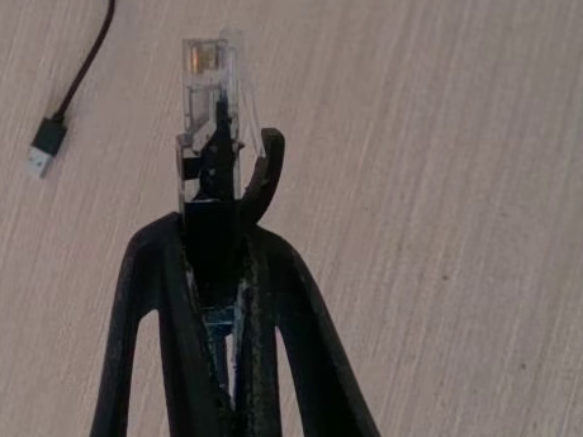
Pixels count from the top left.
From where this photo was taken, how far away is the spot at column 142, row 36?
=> 16 in
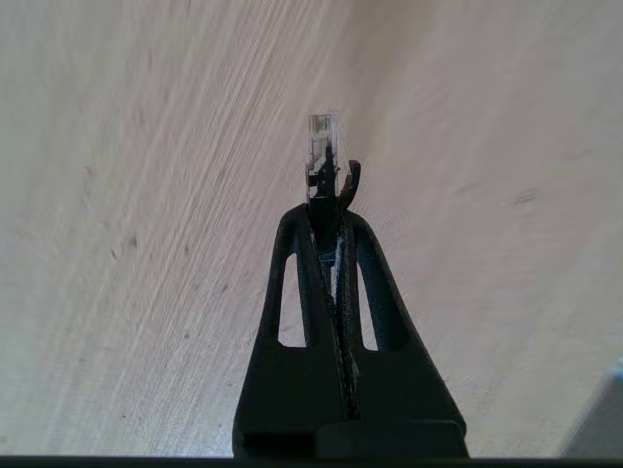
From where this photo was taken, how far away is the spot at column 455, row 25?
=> 5 in
